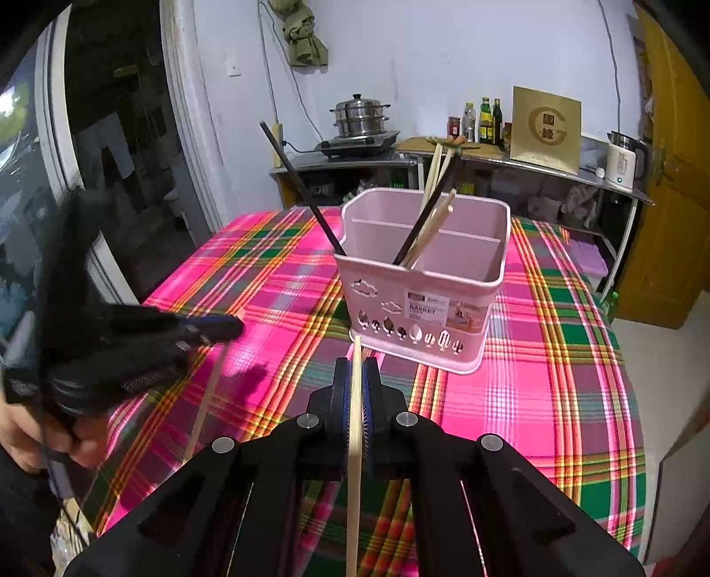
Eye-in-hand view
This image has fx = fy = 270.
For the steel steamer pot seen at (x=360, y=118) and the gold box seen at (x=546, y=129), which is farther from the camera? The farther one is the steel steamer pot.
depth of point (x=452, y=388)
Report lengths in cm. About 23.5cm from the camera.
Would you say point (x=378, y=131) sits under 170cm away from the camera? yes
